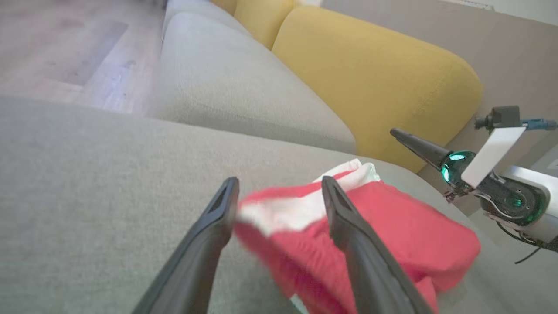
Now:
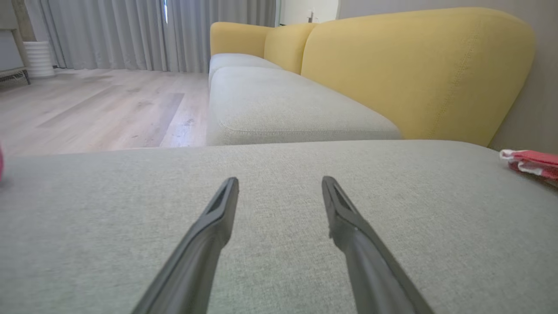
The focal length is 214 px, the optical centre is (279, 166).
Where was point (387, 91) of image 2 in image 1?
[354, 101]
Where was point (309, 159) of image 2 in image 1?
[290, 171]
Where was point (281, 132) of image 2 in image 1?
[251, 119]
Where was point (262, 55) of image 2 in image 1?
[233, 11]
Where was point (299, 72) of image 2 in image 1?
[270, 47]
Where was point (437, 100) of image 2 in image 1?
[395, 126]
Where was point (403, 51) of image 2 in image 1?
[379, 69]
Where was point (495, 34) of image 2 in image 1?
[458, 83]
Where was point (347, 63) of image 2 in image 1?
[323, 59]
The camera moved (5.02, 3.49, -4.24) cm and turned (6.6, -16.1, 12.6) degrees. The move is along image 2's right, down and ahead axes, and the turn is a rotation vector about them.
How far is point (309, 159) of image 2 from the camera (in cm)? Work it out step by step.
Same point in image 1: (290, 171)
Lens distortion: small
Without the rotation = (290, 171) rotated by (-6.6, 16.1, -12.6) degrees = (357, 187)
Shift in x = 357 - 309 = 48 px
Pixels from centre = 357 - 279 = 78 px
Depth = (focal length · move right - pixels from centre · move ahead) / shift = (214 · 5.02 - 78 · (-4.24)) / 48 = (1074.28 - (-330.72)) / 48 = 1405 / 48 = 29.3 cm
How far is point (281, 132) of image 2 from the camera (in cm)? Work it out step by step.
Same point in image 1: (251, 119)
Lens distortion: small
Without the rotation = (251, 119) rotated by (-6.6, 16.1, -12.6) degrees = (304, 145)
Shift in x = 304 - 281 = 23 px
Pixels from centre = 304 - 279 = 25 px
Depth = (focal length · move right - pixels from centre · move ahead) / shift = (214 · 5.02 - 25 · (-4.24)) / 23 = (1074.28 - (-106)) / 23 = 1180.28 / 23 = 51.3 cm
